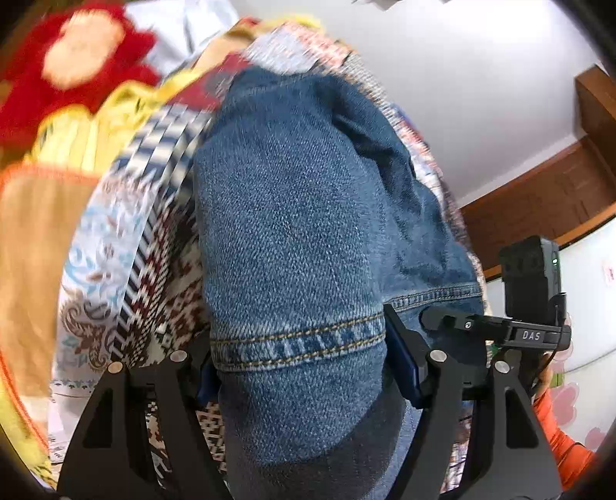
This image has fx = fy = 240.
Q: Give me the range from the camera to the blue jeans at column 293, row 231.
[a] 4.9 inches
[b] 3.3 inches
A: [b] 3.3 inches
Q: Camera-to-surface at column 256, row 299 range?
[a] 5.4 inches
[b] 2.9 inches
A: [b] 2.9 inches
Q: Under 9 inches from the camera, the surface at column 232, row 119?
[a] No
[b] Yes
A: [b] Yes
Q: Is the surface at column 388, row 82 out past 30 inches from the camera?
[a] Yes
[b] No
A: [a] Yes
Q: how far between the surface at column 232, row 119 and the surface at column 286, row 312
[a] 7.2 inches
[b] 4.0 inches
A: [b] 4.0 inches
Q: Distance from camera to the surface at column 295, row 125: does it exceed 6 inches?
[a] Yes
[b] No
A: [b] No
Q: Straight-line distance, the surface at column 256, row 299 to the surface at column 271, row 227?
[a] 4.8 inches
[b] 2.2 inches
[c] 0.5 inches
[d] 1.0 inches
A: [d] 1.0 inches
